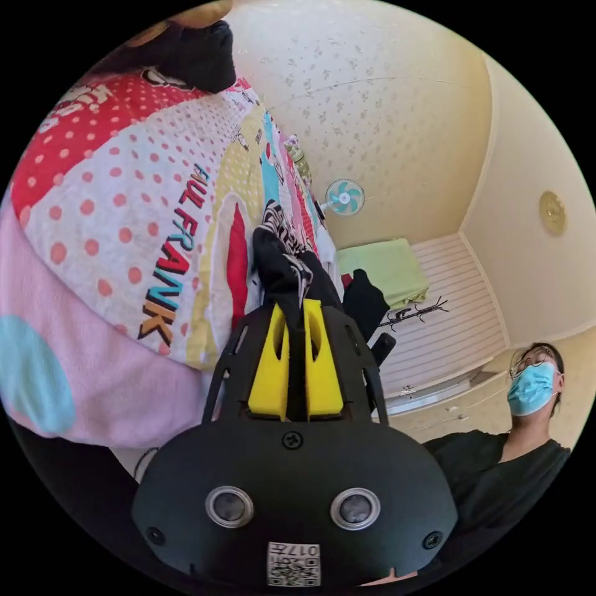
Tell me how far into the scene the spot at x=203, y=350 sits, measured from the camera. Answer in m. Approx. 0.11 metres
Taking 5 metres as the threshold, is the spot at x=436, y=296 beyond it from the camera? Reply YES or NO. NO
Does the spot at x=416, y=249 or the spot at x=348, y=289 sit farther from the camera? The spot at x=416, y=249
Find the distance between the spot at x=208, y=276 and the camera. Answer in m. Approx. 0.13 metres
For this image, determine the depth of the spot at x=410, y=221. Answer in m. Approx. 2.06 metres
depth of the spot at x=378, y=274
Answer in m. Approx. 2.31 metres
